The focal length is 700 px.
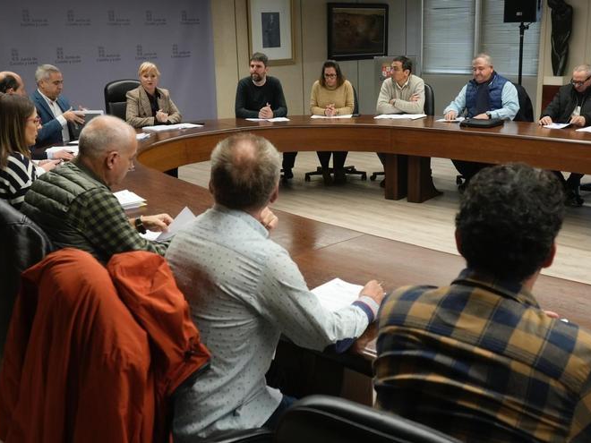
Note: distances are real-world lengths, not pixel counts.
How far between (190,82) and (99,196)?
19.6 ft

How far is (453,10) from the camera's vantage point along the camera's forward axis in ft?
30.4

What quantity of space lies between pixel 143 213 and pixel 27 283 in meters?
1.39

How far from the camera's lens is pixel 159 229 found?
264cm

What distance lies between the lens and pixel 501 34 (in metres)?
8.83

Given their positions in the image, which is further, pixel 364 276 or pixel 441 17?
pixel 441 17

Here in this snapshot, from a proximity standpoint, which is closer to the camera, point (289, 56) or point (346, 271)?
point (346, 271)

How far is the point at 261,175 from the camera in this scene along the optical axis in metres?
1.64

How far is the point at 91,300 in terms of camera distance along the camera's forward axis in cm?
140

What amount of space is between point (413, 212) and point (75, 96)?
3.59 meters

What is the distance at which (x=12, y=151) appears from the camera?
2816 mm

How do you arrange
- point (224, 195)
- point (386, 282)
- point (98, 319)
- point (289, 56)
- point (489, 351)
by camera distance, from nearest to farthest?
point (489, 351)
point (98, 319)
point (224, 195)
point (386, 282)
point (289, 56)

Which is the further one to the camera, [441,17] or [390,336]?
[441,17]

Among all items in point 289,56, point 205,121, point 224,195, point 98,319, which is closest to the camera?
point 98,319

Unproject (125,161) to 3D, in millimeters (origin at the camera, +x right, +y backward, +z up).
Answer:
(-560, -2340, 198)

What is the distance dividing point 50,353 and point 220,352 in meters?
0.36

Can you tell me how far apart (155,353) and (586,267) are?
340cm

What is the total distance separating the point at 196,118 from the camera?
8027 mm

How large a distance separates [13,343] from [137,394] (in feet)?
1.23

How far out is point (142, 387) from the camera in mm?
1415

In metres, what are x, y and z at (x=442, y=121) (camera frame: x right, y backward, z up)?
(1.21, -5.71, 0.83)

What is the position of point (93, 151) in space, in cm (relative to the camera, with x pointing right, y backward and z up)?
(-65, -228, 22)

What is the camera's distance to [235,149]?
5.39ft
